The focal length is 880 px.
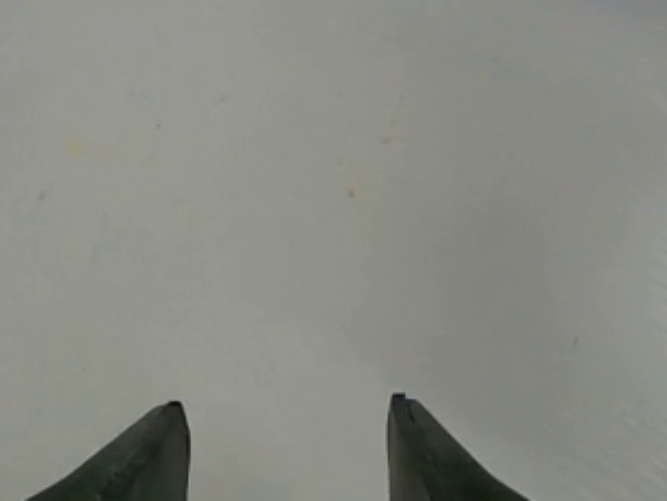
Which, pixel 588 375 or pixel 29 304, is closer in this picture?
pixel 588 375

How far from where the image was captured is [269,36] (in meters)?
0.325

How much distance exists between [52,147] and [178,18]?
70mm

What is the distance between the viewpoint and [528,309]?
0.275m

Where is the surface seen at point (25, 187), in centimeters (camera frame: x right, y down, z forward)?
(-12.0, -2.4, 34.2)

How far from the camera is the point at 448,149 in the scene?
295mm

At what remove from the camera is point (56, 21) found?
0.356m

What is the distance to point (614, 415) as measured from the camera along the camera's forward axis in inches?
10.26

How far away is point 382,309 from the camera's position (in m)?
0.289

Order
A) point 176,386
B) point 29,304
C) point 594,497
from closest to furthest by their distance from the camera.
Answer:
point 594,497 < point 176,386 < point 29,304

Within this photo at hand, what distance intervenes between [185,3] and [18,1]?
0.077 metres

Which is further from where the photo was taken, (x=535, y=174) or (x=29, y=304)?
(x=29, y=304)

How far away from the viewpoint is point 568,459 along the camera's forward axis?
26.1 cm

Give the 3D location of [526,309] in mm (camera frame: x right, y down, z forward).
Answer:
(60, 19, 275)

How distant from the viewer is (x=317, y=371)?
0.952 ft

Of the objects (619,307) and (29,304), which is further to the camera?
(29,304)

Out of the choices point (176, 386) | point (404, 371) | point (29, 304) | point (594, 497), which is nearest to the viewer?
point (594, 497)

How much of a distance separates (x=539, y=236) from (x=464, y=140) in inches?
1.62

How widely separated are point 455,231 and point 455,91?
0.048m

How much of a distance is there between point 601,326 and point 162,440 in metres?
0.179

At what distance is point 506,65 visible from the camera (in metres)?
0.296

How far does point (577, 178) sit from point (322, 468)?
0.124 metres

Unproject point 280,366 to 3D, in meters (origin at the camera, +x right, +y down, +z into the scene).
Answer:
(-0.018, 0.039, 0.295)
